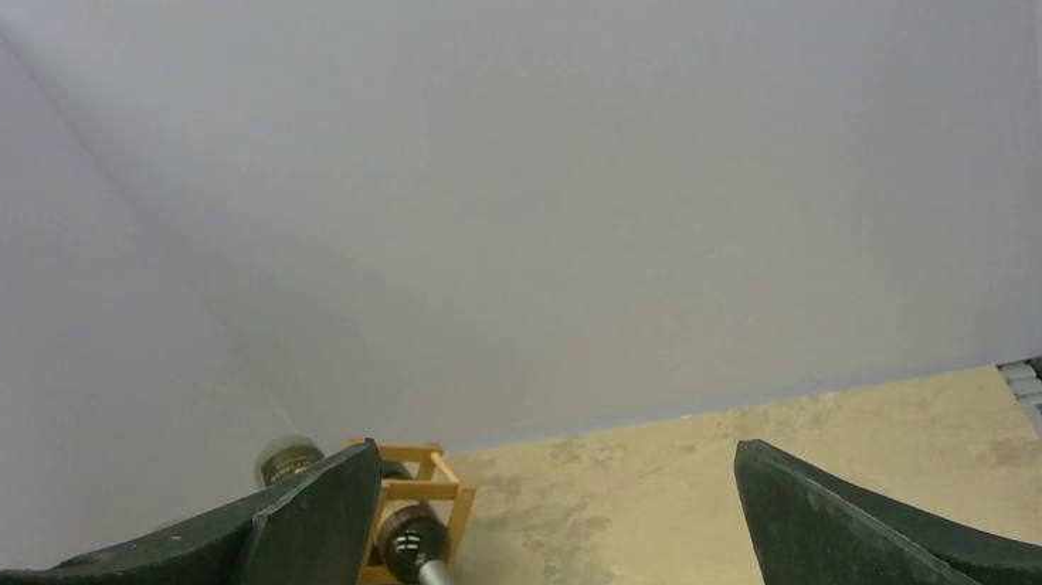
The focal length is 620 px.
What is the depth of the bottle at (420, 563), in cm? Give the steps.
Actual size ≈ 6.4 cm
Edge pixels: (390, 572), (447, 556)
Size in the image = √((447 - 390)² + (572 - 556)²) = 59 px
Depth = focal length · actual size / size in the image = 620 · 6.4 / 59 = 67.3 cm
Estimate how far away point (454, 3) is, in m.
0.703
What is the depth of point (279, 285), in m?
0.985
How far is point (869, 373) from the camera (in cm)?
83.4
